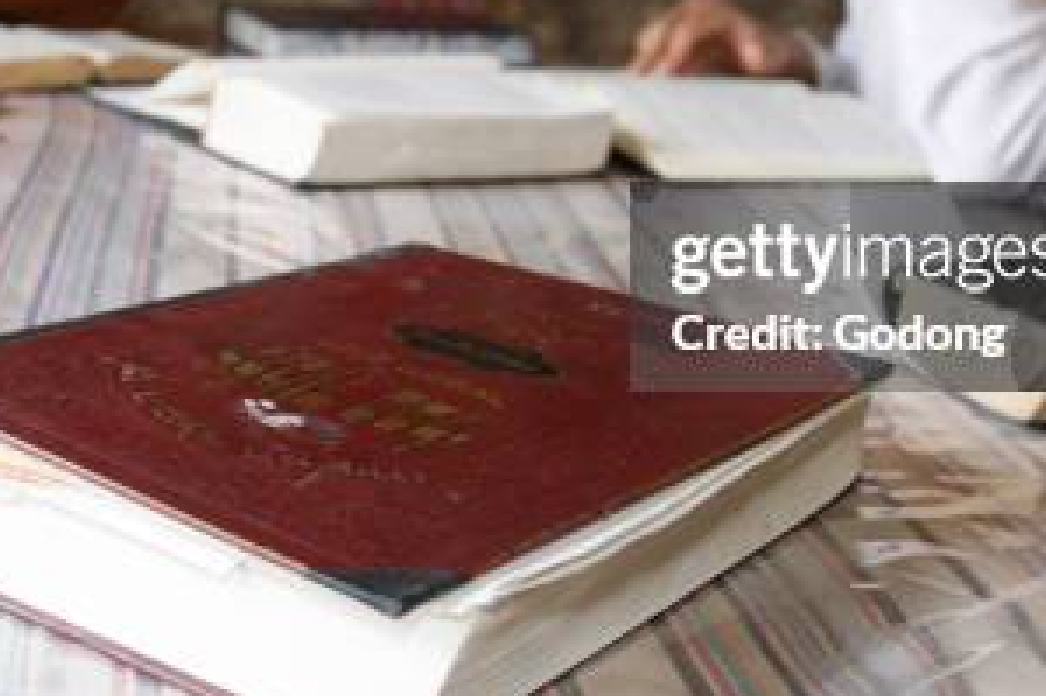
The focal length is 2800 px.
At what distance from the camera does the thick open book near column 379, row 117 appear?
About 1.78 m
